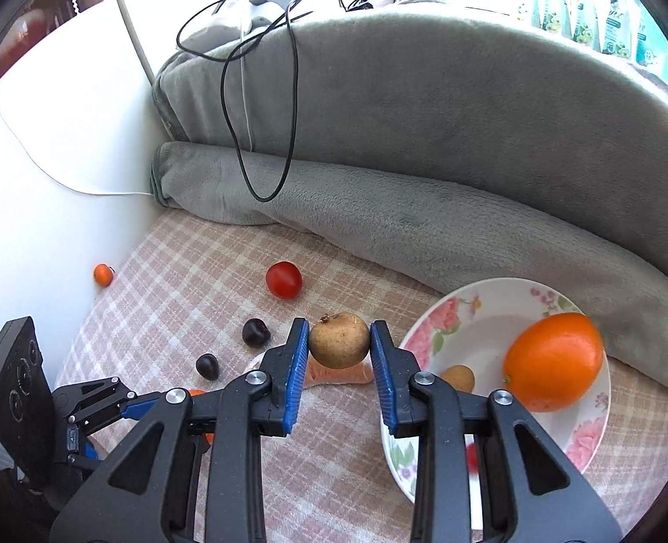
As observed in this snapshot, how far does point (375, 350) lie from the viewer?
0.105 meters

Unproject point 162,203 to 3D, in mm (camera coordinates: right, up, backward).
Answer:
(-269, 104, -347)

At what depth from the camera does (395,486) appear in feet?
0.448

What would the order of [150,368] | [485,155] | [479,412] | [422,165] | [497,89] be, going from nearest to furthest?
[479,412]
[497,89]
[485,155]
[422,165]
[150,368]

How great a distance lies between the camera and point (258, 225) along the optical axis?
0.301 meters

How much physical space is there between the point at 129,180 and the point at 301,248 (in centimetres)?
31.7

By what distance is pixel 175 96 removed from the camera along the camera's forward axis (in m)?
0.255

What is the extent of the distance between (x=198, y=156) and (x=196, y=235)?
109mm

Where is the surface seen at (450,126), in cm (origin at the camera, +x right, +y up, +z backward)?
(7.8, 9.6, -14.7)

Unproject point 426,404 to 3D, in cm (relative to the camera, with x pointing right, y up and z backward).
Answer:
(2.8, -4.1, -7.1)

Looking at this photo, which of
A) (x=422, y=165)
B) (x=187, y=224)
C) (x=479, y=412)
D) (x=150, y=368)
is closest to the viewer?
(x=479, y=412)

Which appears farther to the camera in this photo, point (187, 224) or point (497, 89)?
point (187, 224)

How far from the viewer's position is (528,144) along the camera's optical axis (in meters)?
0.122

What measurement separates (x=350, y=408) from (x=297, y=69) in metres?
0.252

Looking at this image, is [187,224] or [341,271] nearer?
[341,271]

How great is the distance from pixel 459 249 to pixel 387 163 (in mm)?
91

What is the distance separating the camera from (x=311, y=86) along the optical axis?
0.572 feet

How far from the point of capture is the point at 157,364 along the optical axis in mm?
219

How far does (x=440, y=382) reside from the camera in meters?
0.077

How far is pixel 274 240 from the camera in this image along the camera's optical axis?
0.921ft

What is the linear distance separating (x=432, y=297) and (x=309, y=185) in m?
0.140

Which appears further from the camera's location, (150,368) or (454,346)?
(150,368)

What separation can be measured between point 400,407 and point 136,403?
18.3 cm
